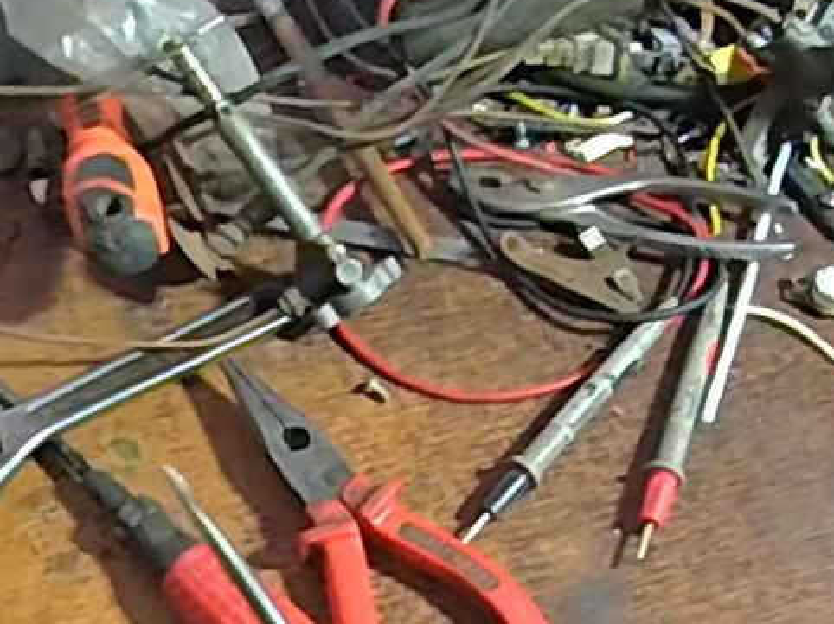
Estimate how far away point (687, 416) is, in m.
0.373
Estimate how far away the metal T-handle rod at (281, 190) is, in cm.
36.0
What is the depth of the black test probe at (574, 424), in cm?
36.9
